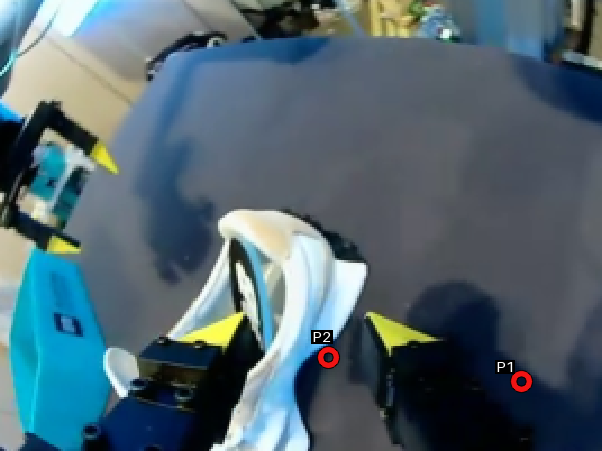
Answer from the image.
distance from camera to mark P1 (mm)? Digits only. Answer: 158
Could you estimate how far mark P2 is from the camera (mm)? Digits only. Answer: 246
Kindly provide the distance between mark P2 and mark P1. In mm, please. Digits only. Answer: 165
